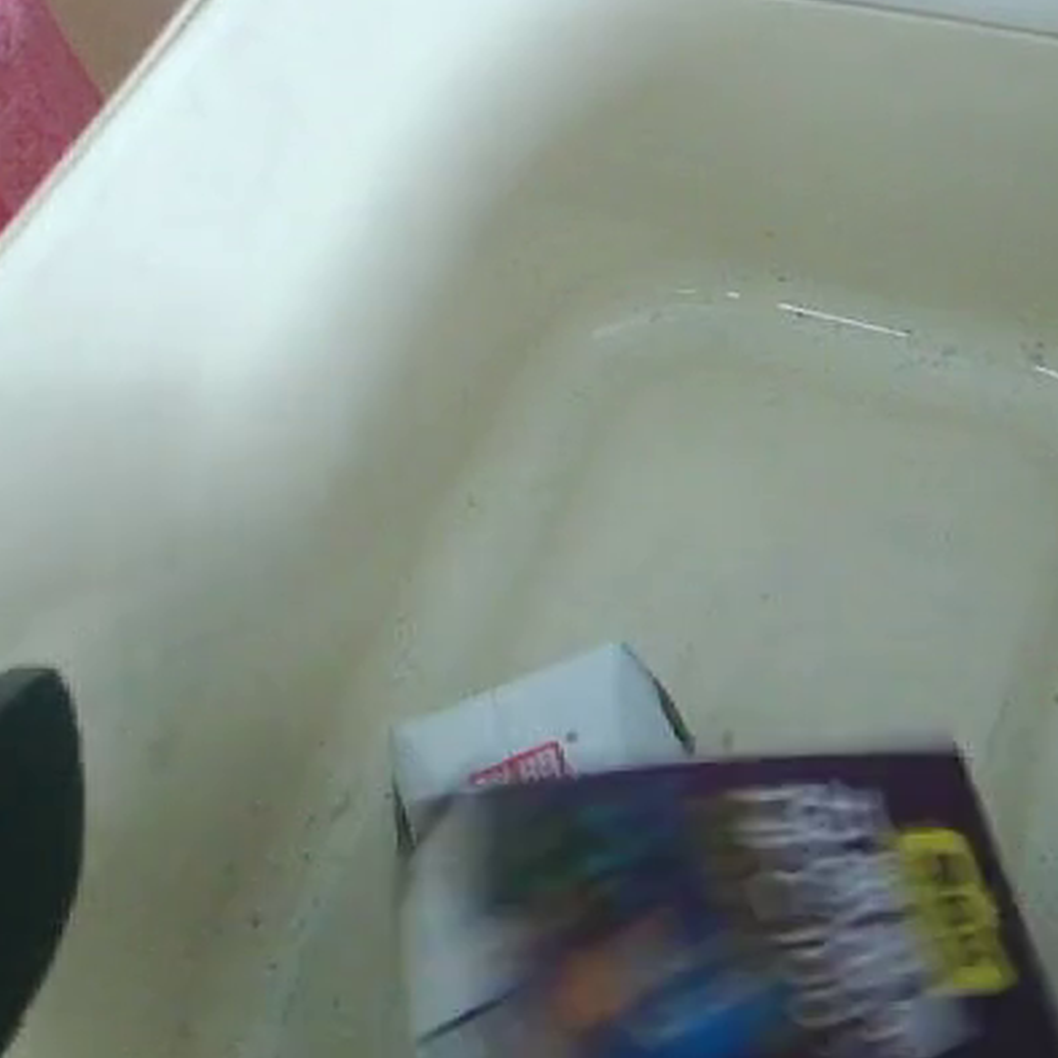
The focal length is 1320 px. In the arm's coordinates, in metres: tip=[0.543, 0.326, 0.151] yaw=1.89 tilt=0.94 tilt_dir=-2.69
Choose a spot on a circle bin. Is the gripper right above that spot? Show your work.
Circle bin: pixel (879, 272)
Spot straight below the gripper: (749, 1016)
Gap right in the image ≈ 0.039 m
Gap up in the image ≈ 0.156 m
Image right, in the arm's axes = (cos(yaw), sin(yaw)) = (cos(1.89), sin(1.89)) = (-0.314, 0.949)
Image up, in the arm's axes = (-sin(yaw), cos(yaw)) = (-0.949, -0.314)
Move = gap right × image right + gap up × image up = 0.039 × (-0.314, 0.949) + 0.156 × (-0.949, -0.314) = (-0.160, -0.012) m
Goal = tip + move = (0.543, 0.326) + (-0.160, -0.012) = (0.383, 0.314) m
Distance to move = √((-0.160)² + (-0.012)²) = 0.160 m
Lined up (within 0.02 m)? 0.160 ≥ 0.02, so no
